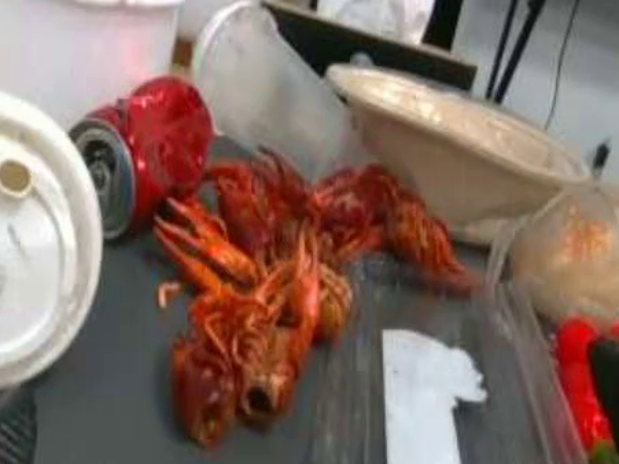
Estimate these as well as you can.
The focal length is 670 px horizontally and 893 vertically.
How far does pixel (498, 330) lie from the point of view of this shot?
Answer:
Approx. 15.4 inches.
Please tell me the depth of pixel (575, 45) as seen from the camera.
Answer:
Approx. 111.2 inches.
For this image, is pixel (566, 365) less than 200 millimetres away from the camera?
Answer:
No.
